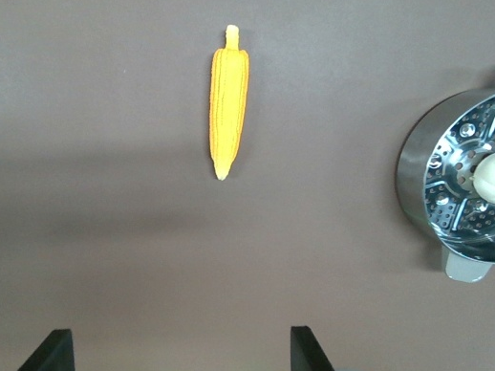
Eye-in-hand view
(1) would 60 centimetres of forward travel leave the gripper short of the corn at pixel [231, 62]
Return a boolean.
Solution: False
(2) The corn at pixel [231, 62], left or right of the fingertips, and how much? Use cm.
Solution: Right 4.6 centimetres.
